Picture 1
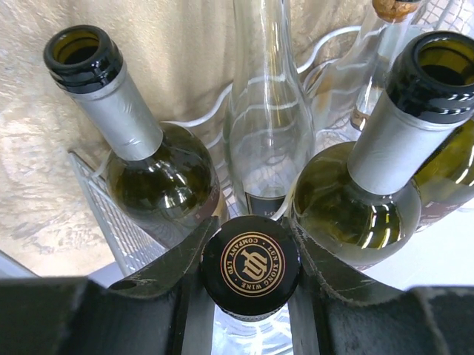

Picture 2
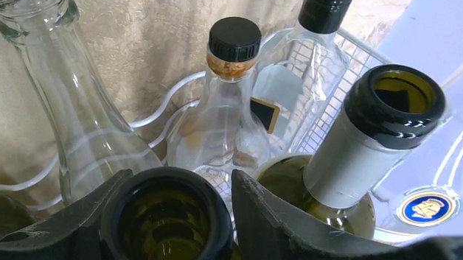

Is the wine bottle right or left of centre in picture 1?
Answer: left
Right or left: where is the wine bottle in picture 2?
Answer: right
